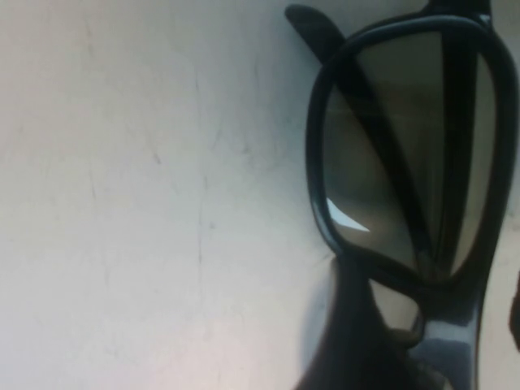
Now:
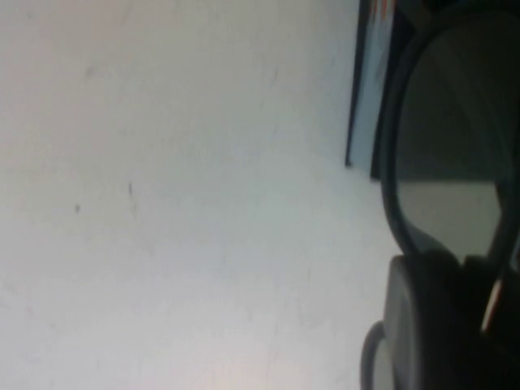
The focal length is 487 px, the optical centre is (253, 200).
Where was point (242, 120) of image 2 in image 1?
out of view
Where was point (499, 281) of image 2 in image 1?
on the gripper
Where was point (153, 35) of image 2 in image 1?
out of view
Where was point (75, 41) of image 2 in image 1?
out of view
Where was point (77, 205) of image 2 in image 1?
out of view
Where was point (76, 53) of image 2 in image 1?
out of view
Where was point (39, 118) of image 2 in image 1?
out of view
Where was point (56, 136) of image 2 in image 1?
out of view
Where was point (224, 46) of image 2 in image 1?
out of view
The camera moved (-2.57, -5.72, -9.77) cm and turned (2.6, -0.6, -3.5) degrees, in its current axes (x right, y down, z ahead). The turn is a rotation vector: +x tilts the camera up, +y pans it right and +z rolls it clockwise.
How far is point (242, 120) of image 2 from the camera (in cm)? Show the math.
In image 1: out of view, so can't triangulate
Depth ~ 20.5 cm
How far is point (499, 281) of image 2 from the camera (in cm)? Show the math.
In image 1: it moves with the camera, so can't triangulate
Depth ~ 10.2 cm
